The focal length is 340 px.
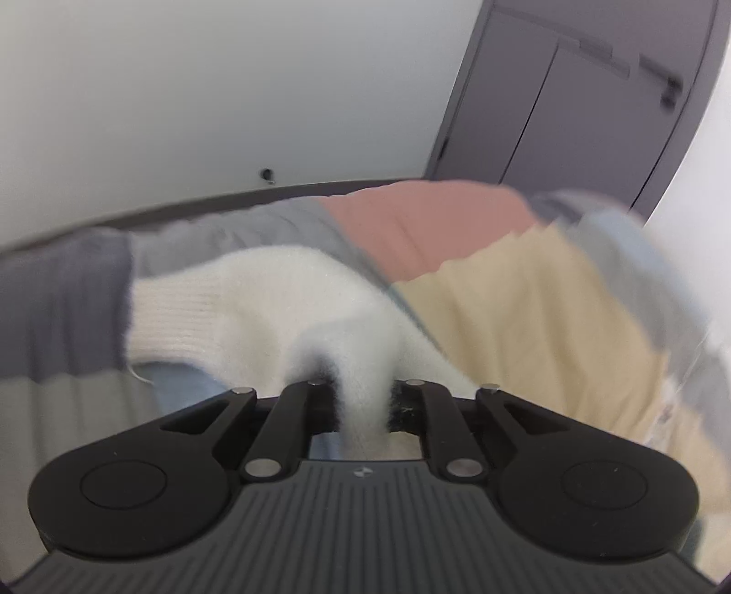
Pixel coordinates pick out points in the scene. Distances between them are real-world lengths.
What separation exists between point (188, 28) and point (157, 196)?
539 millimetres

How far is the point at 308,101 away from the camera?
95.5 cm

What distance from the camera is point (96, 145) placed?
0.70 meters

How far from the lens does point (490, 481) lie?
0.06 meters

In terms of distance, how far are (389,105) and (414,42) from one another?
0.25 metres

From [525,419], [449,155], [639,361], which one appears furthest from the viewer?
[449,155]

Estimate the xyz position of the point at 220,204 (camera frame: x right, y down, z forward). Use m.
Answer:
(-0.503, -0.314, 1.117)

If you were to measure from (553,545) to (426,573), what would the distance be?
2.2 centimetres

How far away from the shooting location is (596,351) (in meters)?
0.20

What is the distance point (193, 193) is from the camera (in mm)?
1008

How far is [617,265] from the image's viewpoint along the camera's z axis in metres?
0.28

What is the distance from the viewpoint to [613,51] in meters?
0.61

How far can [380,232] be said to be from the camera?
0.25m

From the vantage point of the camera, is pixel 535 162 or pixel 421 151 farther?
pixel 421 151

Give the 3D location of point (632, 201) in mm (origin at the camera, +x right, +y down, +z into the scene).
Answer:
(770, -268, 756)

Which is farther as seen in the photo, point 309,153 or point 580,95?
point 309,153

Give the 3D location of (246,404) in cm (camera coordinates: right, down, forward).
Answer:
(-3.1, 2.9, 8.6)

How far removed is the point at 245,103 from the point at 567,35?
1.02 metres

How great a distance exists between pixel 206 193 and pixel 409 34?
0.85m

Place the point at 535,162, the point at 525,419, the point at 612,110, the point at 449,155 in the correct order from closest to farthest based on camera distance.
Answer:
the point at 525,419, the point at 612,110, the point at 535,162, the point at 449,155

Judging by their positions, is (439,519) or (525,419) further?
(525,419)

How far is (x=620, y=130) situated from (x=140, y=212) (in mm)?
1523

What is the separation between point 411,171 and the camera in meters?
1.41
